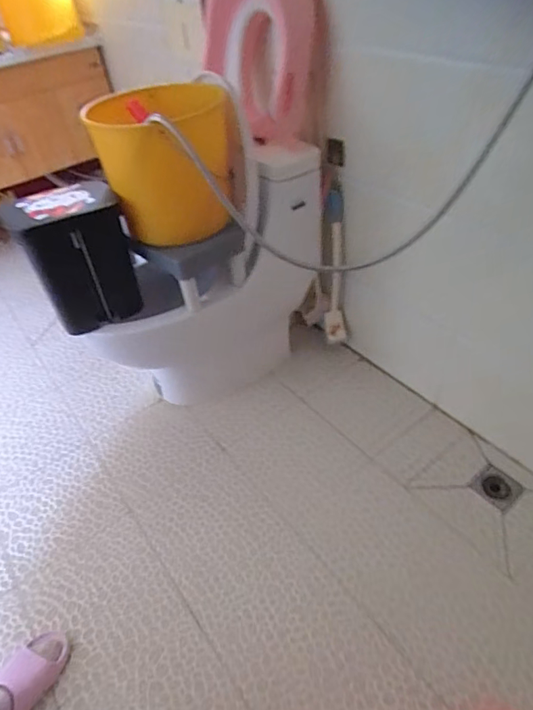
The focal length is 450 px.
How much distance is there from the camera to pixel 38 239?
3.315ft

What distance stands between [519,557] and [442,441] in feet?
1.138

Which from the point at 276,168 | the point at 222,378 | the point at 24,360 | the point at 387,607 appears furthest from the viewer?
the point at 24,360

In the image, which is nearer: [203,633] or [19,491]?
[203,633]

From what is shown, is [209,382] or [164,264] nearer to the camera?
[164,264]

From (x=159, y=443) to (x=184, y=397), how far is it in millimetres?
195

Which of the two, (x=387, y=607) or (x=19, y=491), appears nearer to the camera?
(x=387, y=607)

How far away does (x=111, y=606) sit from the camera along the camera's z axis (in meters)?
1.060

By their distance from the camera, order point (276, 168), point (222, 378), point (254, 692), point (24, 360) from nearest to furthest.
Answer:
point (254, 692), point (276, 168), point (222, 378), point (24, 360)

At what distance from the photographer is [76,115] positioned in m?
1.856

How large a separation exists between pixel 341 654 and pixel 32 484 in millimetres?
956

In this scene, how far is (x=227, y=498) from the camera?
1242 millimetres

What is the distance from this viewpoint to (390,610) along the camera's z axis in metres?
1.010

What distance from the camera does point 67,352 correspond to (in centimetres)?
173.4

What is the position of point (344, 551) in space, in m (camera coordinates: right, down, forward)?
(0.191, 0.481, 1.109)

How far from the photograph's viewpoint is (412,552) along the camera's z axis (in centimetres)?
110.3

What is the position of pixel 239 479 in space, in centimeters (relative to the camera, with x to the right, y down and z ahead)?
(-7.6, 35.3, 129.0)

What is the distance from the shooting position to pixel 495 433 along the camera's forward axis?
1.298 metres

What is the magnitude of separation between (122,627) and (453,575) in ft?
2.528

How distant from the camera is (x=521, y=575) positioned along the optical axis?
1039mm

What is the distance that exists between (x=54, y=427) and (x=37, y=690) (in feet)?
2.434

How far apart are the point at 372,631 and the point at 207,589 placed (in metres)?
0.383

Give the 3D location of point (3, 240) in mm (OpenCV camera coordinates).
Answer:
(-1384, -604, 2386)
